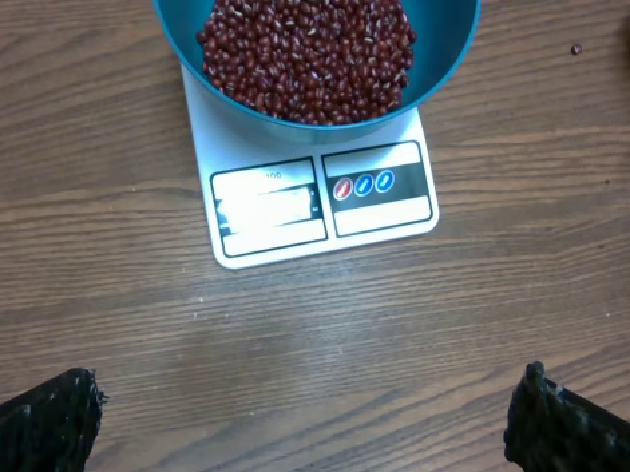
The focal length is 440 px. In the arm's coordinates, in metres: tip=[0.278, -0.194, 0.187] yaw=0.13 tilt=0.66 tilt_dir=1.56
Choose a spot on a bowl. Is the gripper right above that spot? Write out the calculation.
Bowl: at (444, 39)
Where the gripper would land: (277, 349)
Error right in the image ≈ 0.086 m
Error up in the image ≈ 0.174 m
Image right, in the arm's axes = (cos(yaw), sin(yaw)) = (cos(0.13), sin(0.13)) = (0.992, 0.130)
Image up, in the arm's axes = (-sin(yaw), cos(yaw)) = (-0.130, 0.992)
Move = error right × image right + error up × image up = 0.086 × (0.992, 0.130) + 0.174 × (-0.130, 0.992) = (0.063, 0.184) m
New position = tip + move = (0.278, -0.194) + (0.063, 0.184) = (0.341, -0.010) m
Length of the move = √(0.063² + 0.184²) = 0.194 m
Lined up (within 0.02 m)? 0.194 ≥ 0.02, so no
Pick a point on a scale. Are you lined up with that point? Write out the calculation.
Scale: at (324, 201)
Where the gripper would land: (277, 349)
Error right in the image ≈ 0.028 m
Error up in the image ≈ 0.096 m
Image right, in the arm's axes = (cos(yaw), sin(yaw)) = (cos(0.13), sin(0.13)) = (0.992, 0.130)
Image up, in the arm's axes = (-sin(yaw), cos(yaw)) = (-0.130, 0.992)
Move = error right × image right + error up × image up = 0.028 × (0.992, 0.130) + 0.096 × (-0.130, 0.992) = (0.015, 0.099) m
New position = tip + move = (0.278, -0.194) + (0.015, 0.099) = (0.293, -0.095) m
Length of the move = √(0.015² + 0.099²) = 0.100 m
Lined up (within 0.02 m)? 0.100 ≥ 0.02, so no
